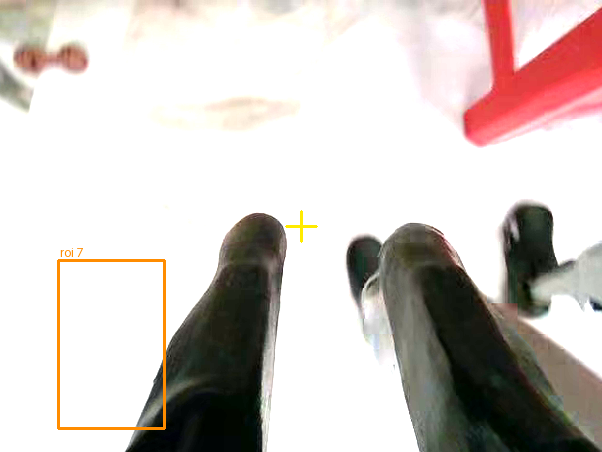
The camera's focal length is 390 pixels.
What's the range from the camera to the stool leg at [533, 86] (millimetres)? 440 millimeters.
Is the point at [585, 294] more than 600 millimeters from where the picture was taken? Nope.
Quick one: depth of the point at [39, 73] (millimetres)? 649 millimeters.
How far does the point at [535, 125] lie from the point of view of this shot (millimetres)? 498 millimeters.
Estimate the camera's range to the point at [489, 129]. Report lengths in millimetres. 552 millimeters.
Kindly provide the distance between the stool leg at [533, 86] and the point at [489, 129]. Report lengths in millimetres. 114 millimeters.
